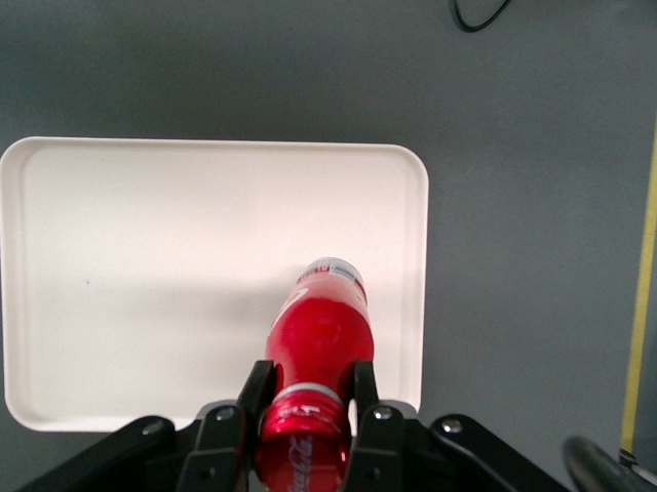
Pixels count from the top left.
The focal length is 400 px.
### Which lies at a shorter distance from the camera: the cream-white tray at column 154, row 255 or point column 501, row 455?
point column 501, row 455

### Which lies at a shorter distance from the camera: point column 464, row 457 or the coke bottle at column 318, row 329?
point column 464, row 457

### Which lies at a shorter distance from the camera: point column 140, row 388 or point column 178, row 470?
point column 178, row 470

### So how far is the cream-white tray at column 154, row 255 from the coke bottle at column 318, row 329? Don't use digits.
two hundred fifty-nine millimetres

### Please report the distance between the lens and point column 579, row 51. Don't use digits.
three hundred sixty-three millimetres

